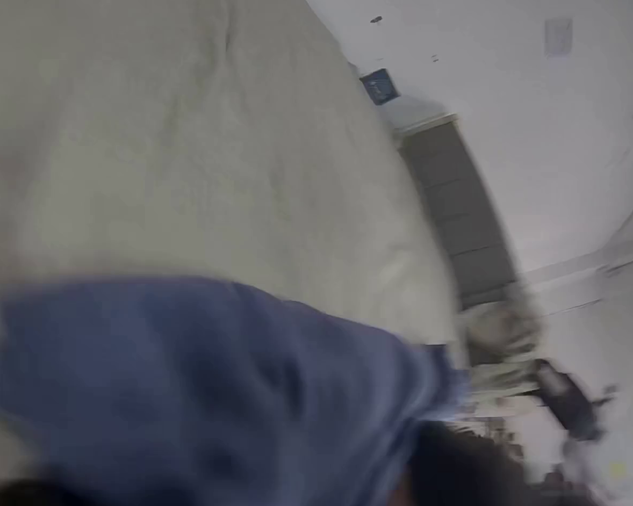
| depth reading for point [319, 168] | 29 centimeters |
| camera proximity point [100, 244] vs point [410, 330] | point [100, 244] |
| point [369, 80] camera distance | 118 centimeters |
